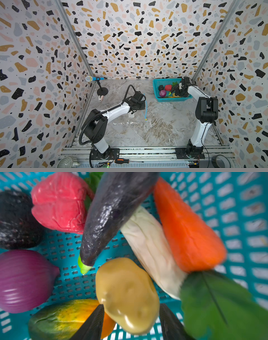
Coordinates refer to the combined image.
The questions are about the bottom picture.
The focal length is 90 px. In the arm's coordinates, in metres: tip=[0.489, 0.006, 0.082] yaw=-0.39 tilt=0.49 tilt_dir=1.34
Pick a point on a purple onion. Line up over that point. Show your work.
Purple onion: pixel (22, 280)
Spot straight below the gripper: (131, 307)
Gap right in the picture ≈ -0.132 m
Gap up in the picture ≈ 0.023 m
Picture right, in the arm's axes = (cos(yaw), sin(yaw)) = (cos(-0.39), sin(-0.39)) = (0.925, -0.380)
Picture up, in the arm's axes = (-sin(yaw), cos(yaw)) = (0.380, 0.925)
Move = gap right × picture right + gap up × picture up = -0.132 × (0.925, -0.380) + 0.023 × (0.380, 0.925) = (-0.113, 0.071) m
New position = tip + move = (0.489, 0.006) + (-0.113, 0.071) = (0.376, 0.077) m
Length of the move = √((-0.113)² + 0.071²) = 0.133 m
Lined up already (within 0.02 m)? 0.133 ≥ 0.02, so no
